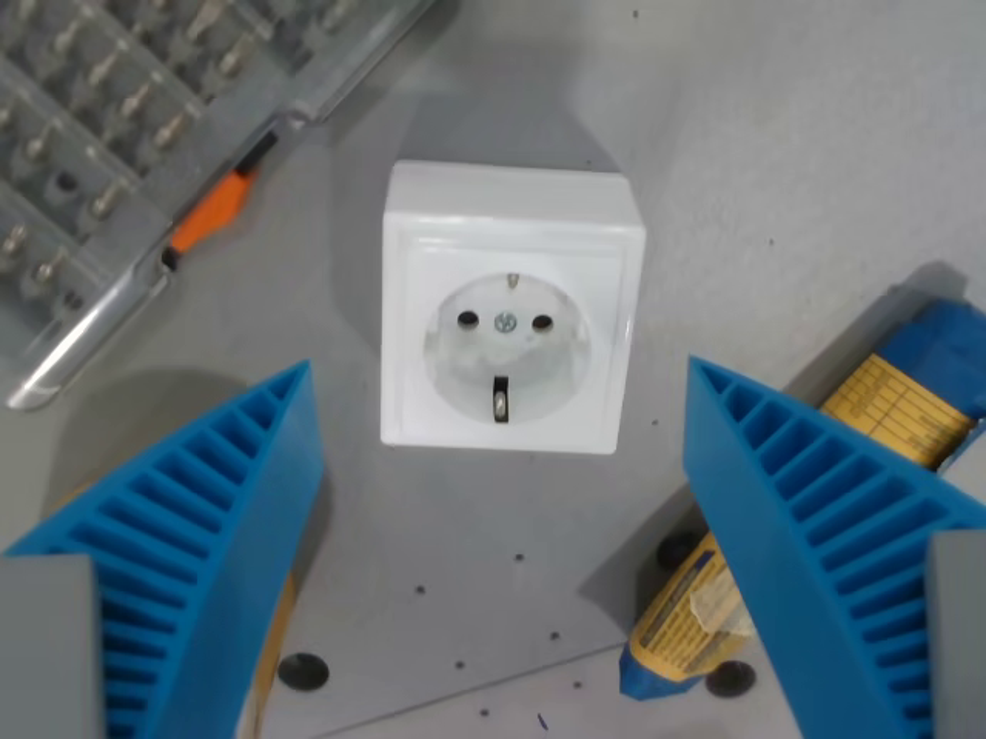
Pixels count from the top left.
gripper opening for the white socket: 59mm.
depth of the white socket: 214mm.
